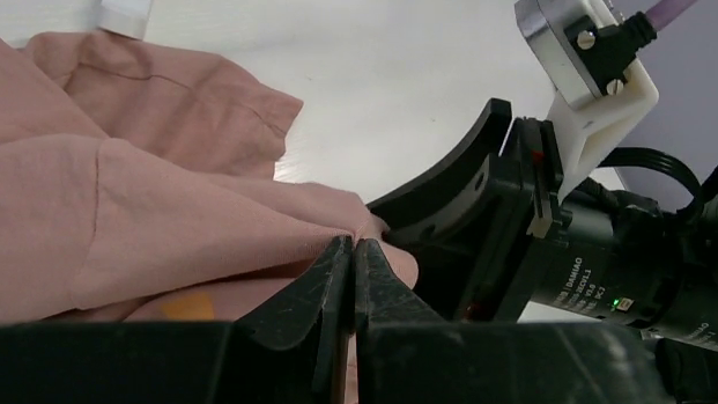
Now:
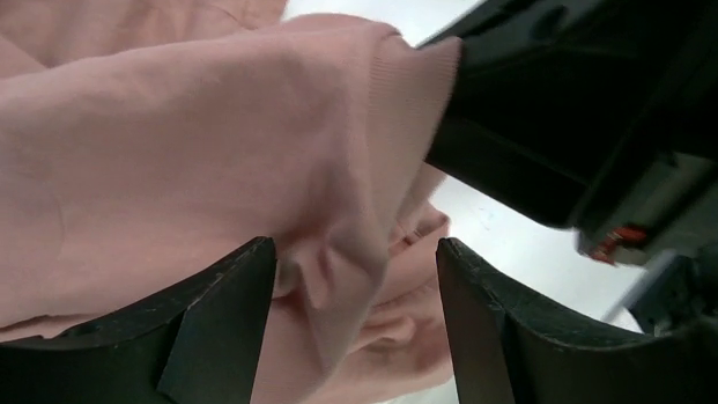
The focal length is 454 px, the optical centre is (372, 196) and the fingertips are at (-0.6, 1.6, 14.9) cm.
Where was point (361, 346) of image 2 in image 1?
out of view
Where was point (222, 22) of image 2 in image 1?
[251, 120]
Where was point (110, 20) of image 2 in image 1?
[166, 108]
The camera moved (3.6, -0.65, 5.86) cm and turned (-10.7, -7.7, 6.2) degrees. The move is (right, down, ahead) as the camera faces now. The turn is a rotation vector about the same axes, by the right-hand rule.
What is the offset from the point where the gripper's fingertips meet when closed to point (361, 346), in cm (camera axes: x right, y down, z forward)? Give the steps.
In image 1: out of view, so can't triangulate
Depth by eye ≈ 22.5 cm
Right of the camera = (x - centre x) × depth / focal length = (361 - 372) × 22.5 / 454 = -0.5 cm
Down from the camera = (y - centre y) × depth / focal length = (346 - 196) × 22.5 / 454 = 7.4 cm
From the fingertips = (right, down, depth) - fingertips = (-0.5, 7.4, 22.5) - (-0.6, 1.6, 14.9) = (0.1, 5.8, 7.6) cm
Between the fingers? no
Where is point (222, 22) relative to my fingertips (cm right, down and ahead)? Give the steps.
In image 1: (251, 120)
Lens distortion: small
Corrected for the turn = (251, 120) rotated by (10.7, 7.7, -6.2) degrees = (298, 43)
Parallax in x = 298 - 222 = 76 px
Pixels from centre = 298 - 372 = -74 px
Depth = (focal length × move right - pixels from centre × move ahead) / parallax = (454 × 3.6 - (-74) × 5.86) / 76 = (1634.4 - (-433.64)) / 76 = 2068.04 / 76 = 27.2 cm
Right of the camera = (x - centre x) × depth / focal length = (222 - 372) × 27.2 / 454 = -9.0 cm
Down from the camera = (y - centre y) × depth / focal length = (22 - 196) × 27.2 / 454 = -10.4 cm
From the fingertips = (right, down, depth) - fingertips = (-9.0, -10.4, 27.2) - (-0.6, 1.6, 14.9) = (-8.4, -12.0, 12.3) cm
Between the fingers? no
